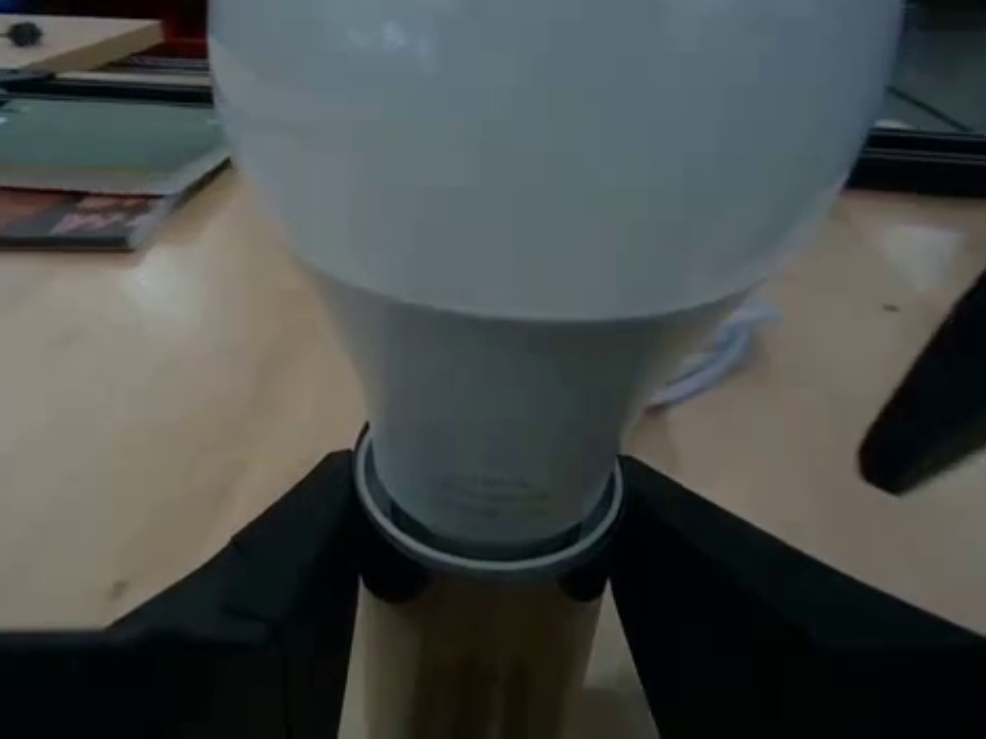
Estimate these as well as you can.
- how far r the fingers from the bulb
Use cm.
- approximately 6.7 cm
